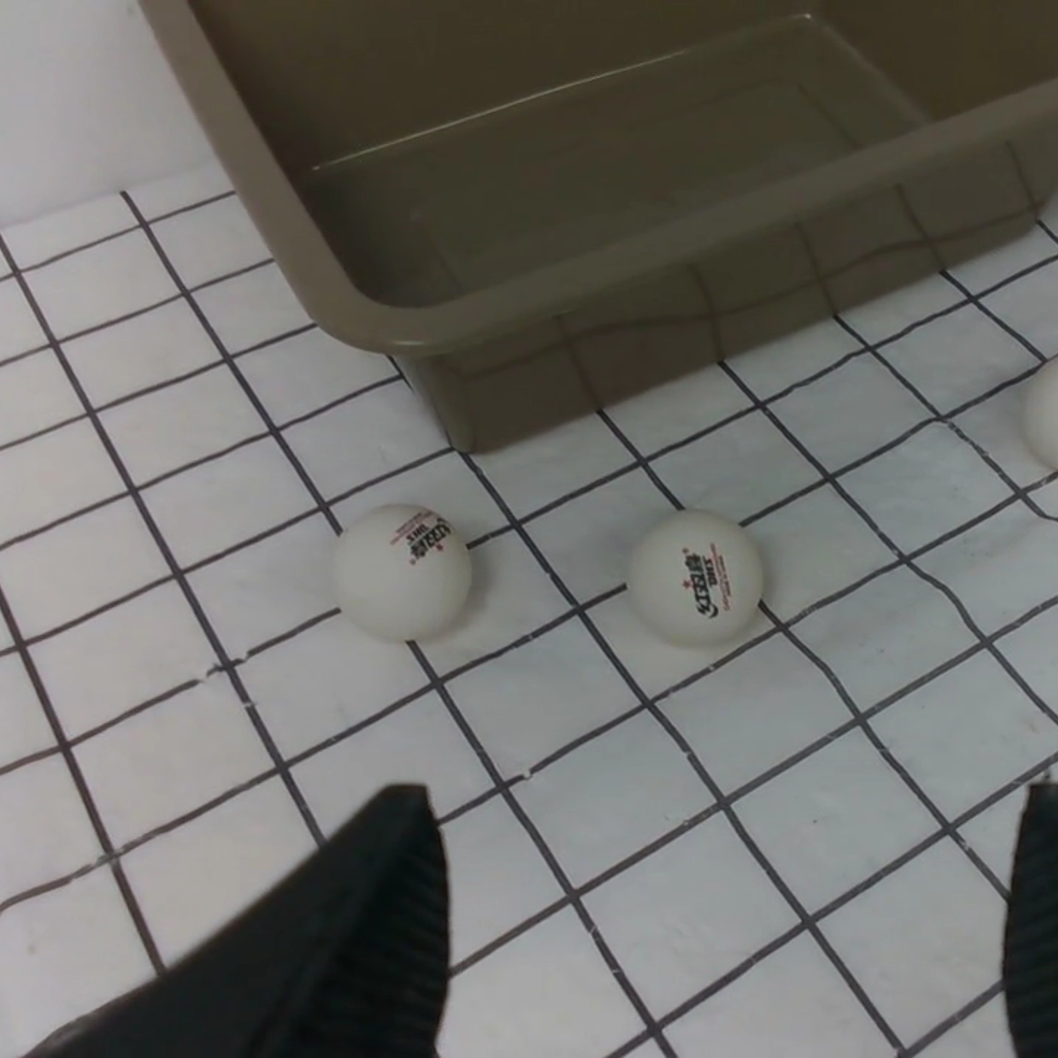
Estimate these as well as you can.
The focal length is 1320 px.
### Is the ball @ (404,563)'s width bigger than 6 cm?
No.

